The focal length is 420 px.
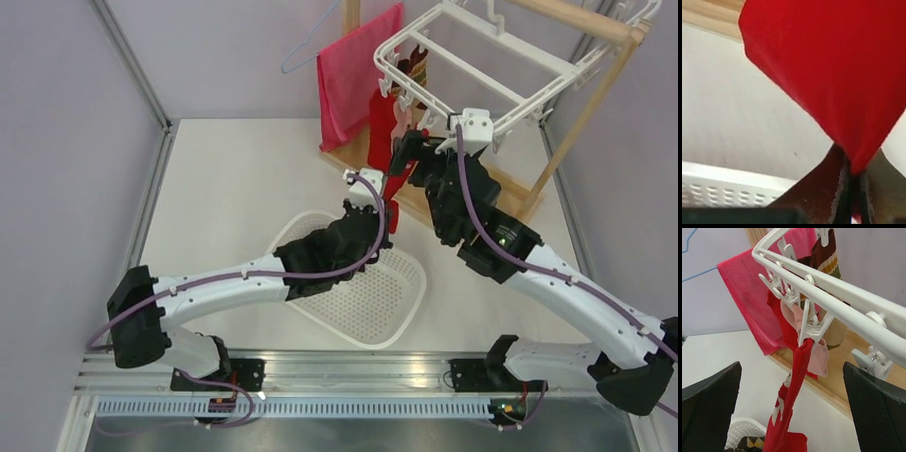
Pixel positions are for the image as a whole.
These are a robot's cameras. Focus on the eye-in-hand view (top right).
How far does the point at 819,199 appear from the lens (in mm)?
87

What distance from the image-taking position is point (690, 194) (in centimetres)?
33.3

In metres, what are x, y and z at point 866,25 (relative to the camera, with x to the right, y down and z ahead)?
(0.018, -0.022, 0.104)

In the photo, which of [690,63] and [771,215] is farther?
[690,63]

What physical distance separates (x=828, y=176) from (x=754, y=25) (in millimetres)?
65

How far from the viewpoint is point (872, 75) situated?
0.338ft

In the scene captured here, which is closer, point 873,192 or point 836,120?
point 873,192

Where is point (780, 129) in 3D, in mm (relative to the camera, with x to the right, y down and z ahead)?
(-12, 16, 411)

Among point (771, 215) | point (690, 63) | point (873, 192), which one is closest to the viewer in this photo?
point (771, 215)

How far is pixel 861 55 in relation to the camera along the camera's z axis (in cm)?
10.5

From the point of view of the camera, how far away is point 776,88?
42.7 cm

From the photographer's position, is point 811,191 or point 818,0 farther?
point 818,0

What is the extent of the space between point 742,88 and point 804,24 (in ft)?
1.000

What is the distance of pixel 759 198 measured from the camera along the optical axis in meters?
0.322

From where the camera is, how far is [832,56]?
11.5 centimetres

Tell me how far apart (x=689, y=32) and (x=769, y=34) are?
0.325m

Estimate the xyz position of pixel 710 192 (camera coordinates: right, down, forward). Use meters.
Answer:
(-0.061, 0.059, 0.325)

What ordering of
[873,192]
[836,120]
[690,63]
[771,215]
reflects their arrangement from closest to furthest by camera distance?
[771,215] < [873,192] < [836,120] < [690,63]

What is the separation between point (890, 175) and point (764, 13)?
7.0cm

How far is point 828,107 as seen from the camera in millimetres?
116

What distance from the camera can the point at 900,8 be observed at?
0.309ft

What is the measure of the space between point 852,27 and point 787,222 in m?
0.079

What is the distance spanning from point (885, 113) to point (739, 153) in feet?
1.015
